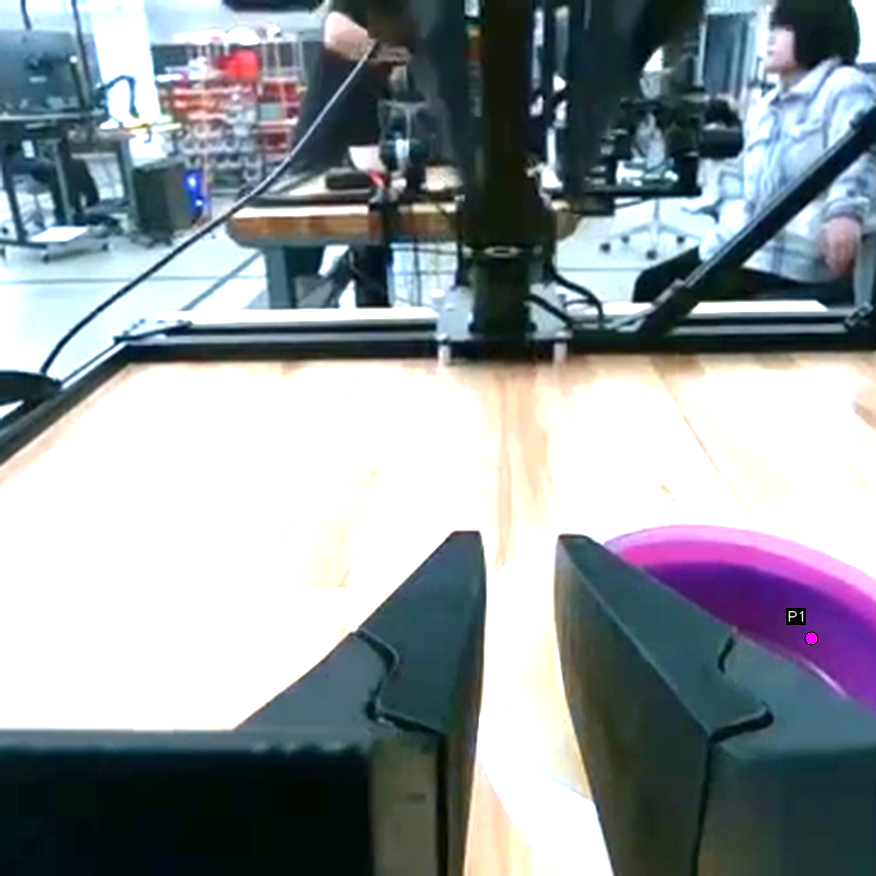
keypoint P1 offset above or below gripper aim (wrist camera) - down 10.8 cm
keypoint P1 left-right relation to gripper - right
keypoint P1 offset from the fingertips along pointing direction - 14.9 cm
